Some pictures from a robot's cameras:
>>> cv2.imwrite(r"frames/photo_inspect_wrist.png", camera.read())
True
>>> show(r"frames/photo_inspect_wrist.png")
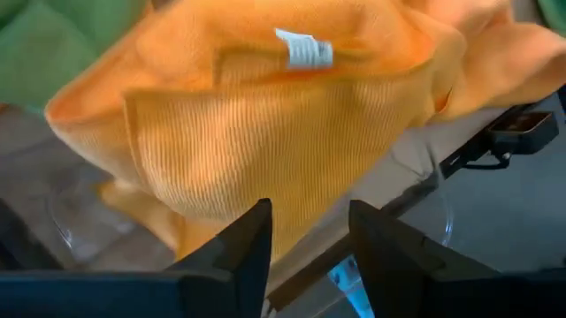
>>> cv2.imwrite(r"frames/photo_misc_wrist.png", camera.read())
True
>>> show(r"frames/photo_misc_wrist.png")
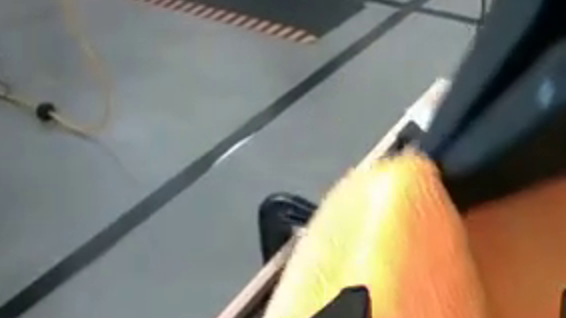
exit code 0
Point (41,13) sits 332.7 cm from the camera.
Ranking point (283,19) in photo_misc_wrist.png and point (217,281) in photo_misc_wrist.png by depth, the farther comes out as point (283,19) in photo_misc_wrist.png.
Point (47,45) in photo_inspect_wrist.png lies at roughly 17.0 cm from the camera.
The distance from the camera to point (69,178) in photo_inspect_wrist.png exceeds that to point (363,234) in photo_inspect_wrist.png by 13.6 cm.
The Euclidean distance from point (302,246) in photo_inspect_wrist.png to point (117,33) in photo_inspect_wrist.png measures 23.6 cm.
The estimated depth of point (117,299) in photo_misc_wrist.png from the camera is 175.3 cm.
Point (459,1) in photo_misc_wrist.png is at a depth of 313.3 cm.
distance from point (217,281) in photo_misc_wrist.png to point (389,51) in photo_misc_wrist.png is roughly 141.0 cm
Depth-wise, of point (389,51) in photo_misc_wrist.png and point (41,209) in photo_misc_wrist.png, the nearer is point (41,209) in photo_misc_wrist.png.
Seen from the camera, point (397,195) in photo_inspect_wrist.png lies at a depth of 30.9 cm.
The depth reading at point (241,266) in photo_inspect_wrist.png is 6.2 cm.
